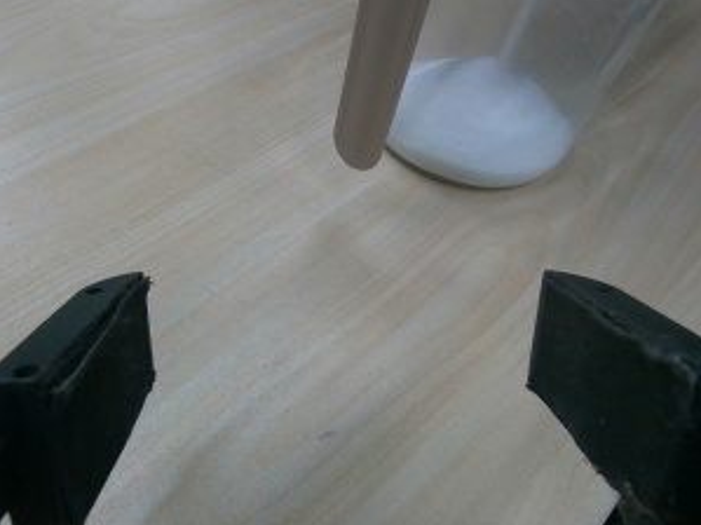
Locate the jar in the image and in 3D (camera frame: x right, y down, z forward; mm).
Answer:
[559, 62], at (59, -57, 151)

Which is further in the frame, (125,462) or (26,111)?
(26,111)

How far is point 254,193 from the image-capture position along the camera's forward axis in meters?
0.173

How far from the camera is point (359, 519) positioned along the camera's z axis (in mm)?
119

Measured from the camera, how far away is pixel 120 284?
0.280 ft

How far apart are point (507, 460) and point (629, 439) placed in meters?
0.065

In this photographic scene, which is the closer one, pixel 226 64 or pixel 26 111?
pixel 26 111

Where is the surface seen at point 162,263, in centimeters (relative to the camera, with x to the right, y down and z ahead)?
(-5.8, 0.0, 15.1)

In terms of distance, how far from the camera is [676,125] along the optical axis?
0.231m

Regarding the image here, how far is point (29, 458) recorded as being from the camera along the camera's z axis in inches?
2.38

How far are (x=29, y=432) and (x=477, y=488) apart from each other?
0.104m

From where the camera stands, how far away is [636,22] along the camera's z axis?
0.147 metres

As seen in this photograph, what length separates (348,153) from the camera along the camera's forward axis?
153mm

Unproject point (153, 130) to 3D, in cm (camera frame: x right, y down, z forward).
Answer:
(-7.4, -5.0, 18.5)

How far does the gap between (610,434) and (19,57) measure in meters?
0.241

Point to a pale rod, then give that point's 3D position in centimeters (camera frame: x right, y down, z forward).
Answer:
[373,62], at (0.6, -5.1, 13.0)

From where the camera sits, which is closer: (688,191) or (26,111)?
(26,111)

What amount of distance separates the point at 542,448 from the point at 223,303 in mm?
95

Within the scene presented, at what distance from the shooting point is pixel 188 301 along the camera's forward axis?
14.5cm
